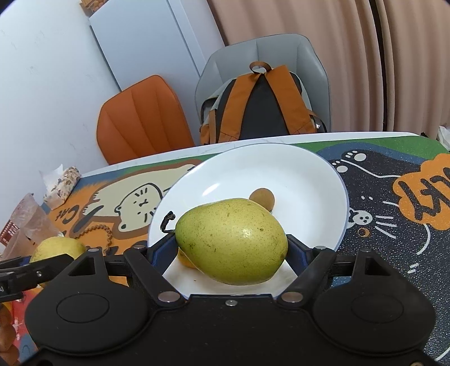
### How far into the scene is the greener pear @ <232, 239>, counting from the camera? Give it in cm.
10.9 cm

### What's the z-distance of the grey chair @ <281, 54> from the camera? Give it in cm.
56.1 cm

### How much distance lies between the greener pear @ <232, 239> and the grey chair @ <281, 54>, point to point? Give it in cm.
65.5 cm

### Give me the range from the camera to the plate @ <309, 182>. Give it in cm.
21.6 cm

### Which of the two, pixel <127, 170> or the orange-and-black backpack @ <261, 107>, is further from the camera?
the orange-and-black backpack @ <261, 107>

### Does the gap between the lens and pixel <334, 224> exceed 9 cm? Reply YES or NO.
YES

